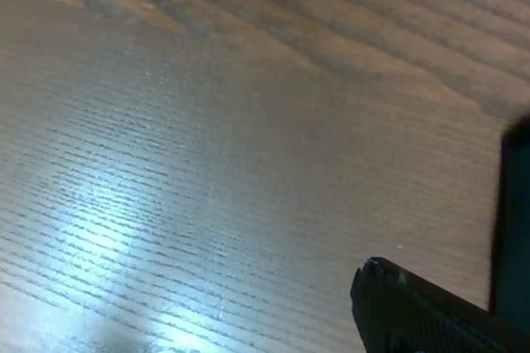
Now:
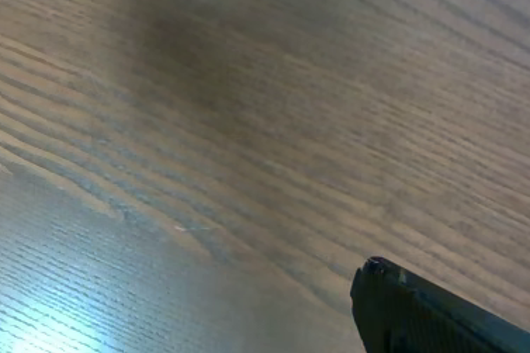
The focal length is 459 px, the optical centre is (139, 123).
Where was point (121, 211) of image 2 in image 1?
out of view
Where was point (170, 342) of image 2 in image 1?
[153, 130]
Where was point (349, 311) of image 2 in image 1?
[354, 75]
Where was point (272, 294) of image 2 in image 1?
[262, 67]
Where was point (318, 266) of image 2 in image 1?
[315, 28]
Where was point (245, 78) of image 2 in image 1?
out of view
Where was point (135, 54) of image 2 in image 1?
out of view
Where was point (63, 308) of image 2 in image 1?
[35, 110]
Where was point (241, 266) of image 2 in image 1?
[223, 39]
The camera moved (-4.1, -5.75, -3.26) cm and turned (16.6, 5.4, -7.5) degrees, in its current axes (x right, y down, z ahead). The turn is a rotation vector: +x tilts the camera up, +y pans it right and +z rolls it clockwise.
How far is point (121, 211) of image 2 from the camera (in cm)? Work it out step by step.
In image 1: out of view, so can't triangulate
Depth by eye: about 29.2 cm
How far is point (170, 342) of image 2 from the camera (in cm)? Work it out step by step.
In image 1: (153, 130)
Lens distortion: small
Corrected for the turn = (153, 130) rotated by (-16.6, -5.4, 7.5) degrees = (99, 266)
Shift in y = 266 - 342 = -76 px
Pixels from centre = 266 - 123 = 143 px
Depth = (focal length * move down - pixels from centre * move ahead) / shift = (459 * (-5.75) - 143 * (-3.26)) / (-76) = (-2639.25 - (-466.18)) / (-76) = -2173.07 / (-76) = 28.6 cm
